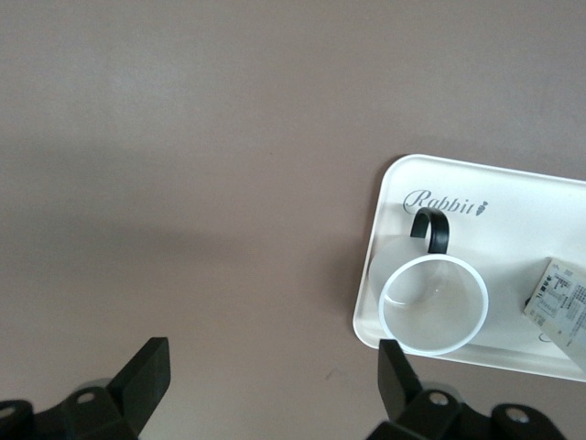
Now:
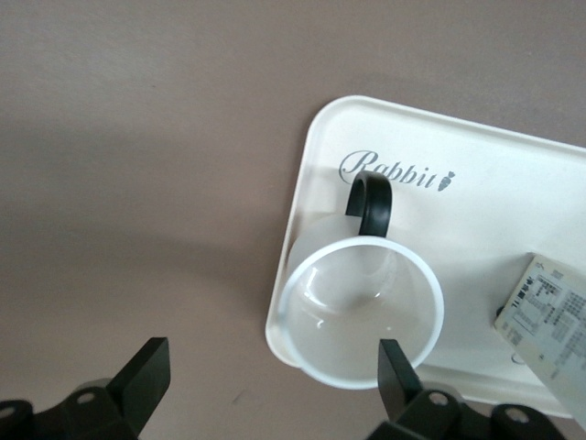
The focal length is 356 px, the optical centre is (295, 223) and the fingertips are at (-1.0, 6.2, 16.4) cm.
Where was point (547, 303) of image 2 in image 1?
[562, 294]
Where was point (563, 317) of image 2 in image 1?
[573, 303]
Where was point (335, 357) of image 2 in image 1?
[412, 336]
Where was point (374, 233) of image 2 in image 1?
[438, 251]
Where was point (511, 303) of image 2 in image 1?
[536, 295]
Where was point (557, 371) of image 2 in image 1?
[571, 341]
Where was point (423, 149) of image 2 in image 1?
[464, 187]
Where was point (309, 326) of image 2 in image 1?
[389, 317]
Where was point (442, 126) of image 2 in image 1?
[477, 170]
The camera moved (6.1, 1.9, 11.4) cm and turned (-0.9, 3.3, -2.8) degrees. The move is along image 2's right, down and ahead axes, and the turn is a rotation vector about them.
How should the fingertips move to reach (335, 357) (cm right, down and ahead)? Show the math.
Same point in image 1: (412, 336)
Lens distortion: small
Corrected for the turn = (412, 336) rotated by (0.9, -3.3, 2.8) degrees = (384, 333)
Shift in x = 384 - 335 = 49 px
Pixels from centre = 384 - 295 = 89 px
Depth = (focal length × move right - pixels from centre × move ahead) / shift = (356 × 6.1 - 89 × 11.4) / 49 = (2171.6 - 1014.6) / 49 = 1157 / 49 = 23.6 cm
Right of the camera = (x - centre x) × depth / focal length = (335 - 295) × 23.6 / 356 = 2.7 cm
Down from the camera = (y - centre y) × depth / focal length = (357 - 223) × 23.6 / 356 = 8.9 cm
Offset = (right, down, depth) - fingertips = (2.7, 8.9, 23.6) - (-1.0, 6.2, 16.4) = (3.7, 2.7, 7.2) cm
Between the fingers? no
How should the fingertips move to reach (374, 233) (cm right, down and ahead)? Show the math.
Same point in image 1: (438, 251)
Lens distortion: small
Corrected for the turn = (438, 251) rotated by (0.9, -3.3, 2.8) degrees = (413, 251)
Shift in x = 413 - 374 = 39 px
Pixels from centre = 413 - 295 = 118 px
Depth = (focal length × move right - pixels from centre × move ahead) / shift = (356 × 6.1 - 118 × 11.4) / 39 = (2171.6 - 1345.2) / 39 = 826.4 / 39 = 21.2 cm
Right of the camera = (x - centre x) × depth / focal length = (374 - 295) × 21.2 / 356 = 4.7 cm
Down from the camera = (y - centre y) × depth / focal length = (233 - 223) × 21.2 / 356 = 0.6 cm
Offset = (right, down, depth) - fingertips = (4.7, 0.6, 21.2) - (-1.0, 6.2, 16.4) = (5.7, -5.6, 4.8) cm
Between the fingers? no
